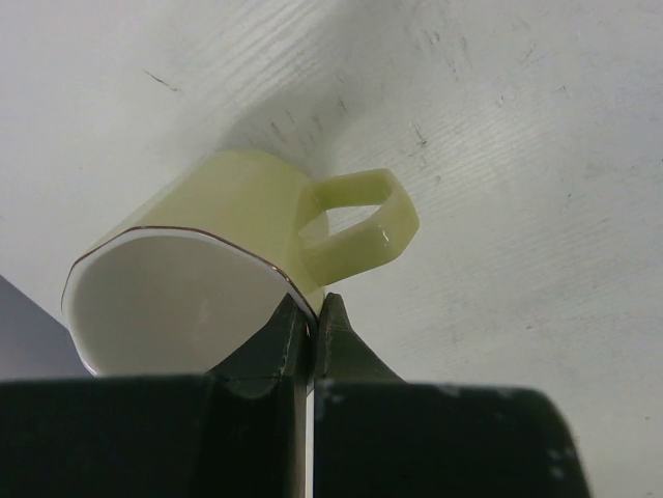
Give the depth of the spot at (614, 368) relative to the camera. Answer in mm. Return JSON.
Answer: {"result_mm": 277}
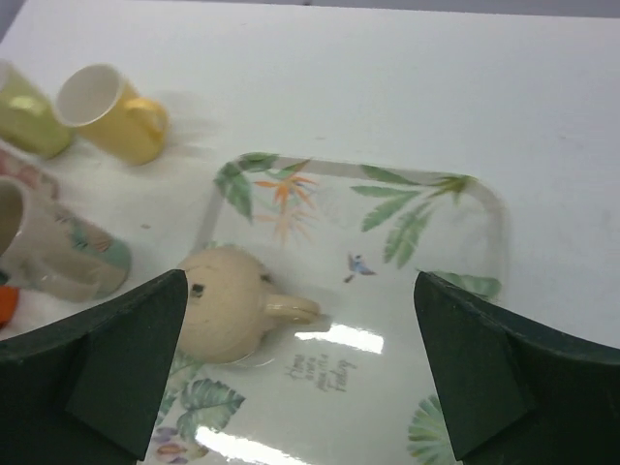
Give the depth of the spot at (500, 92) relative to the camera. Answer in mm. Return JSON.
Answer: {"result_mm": 422}
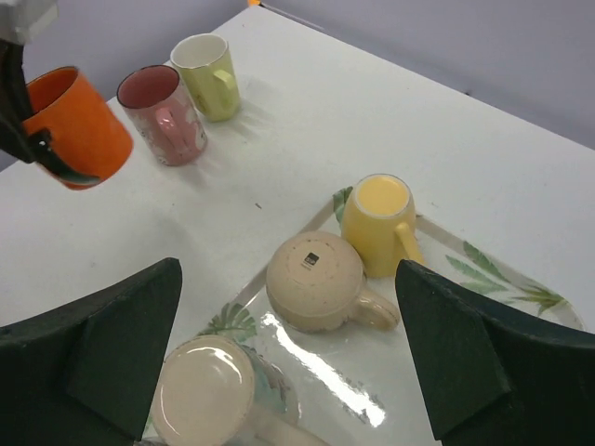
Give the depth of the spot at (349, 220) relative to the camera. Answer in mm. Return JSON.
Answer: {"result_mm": 374}
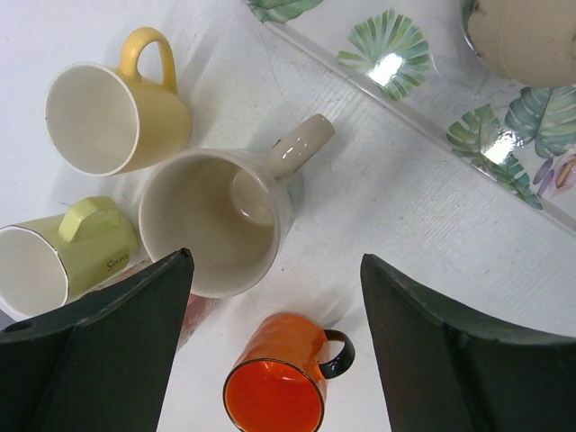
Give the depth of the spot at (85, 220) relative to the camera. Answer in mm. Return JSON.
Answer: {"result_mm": 284}
